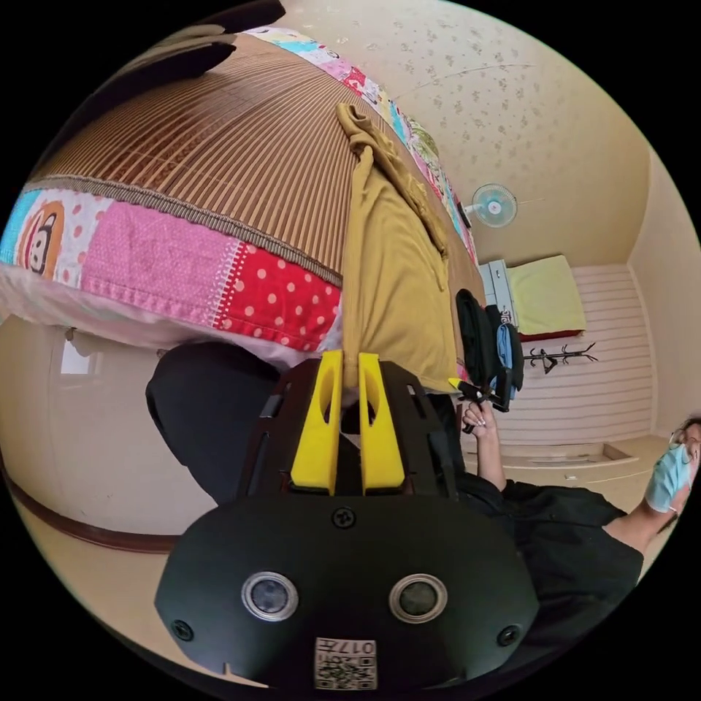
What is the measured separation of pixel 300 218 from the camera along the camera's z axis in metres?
0.21

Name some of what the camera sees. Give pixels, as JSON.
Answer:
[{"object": "yellow shirt", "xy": [391, 277]}]

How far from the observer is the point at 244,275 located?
175 mm

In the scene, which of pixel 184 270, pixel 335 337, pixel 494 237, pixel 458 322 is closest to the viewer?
pixel 184 270

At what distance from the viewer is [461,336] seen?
0.76m

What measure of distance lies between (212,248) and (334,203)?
0.666 feet

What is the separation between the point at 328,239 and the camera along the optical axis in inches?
9.68

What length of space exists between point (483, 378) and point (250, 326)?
0.83m

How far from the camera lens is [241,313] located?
18.5cm

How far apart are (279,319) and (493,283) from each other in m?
3.12

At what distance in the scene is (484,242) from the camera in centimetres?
213.1

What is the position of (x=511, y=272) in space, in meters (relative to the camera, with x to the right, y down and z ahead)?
(2.288, -1.259, 2.312)

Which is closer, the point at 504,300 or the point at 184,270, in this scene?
the point at 184,270

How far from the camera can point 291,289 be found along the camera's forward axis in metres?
0.21

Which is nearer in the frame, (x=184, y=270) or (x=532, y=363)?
(x=184, y=270)

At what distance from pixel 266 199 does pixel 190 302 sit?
0.14 m

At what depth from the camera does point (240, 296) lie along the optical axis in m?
0.18

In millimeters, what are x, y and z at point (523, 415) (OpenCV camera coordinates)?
(2444, 814, 2293)
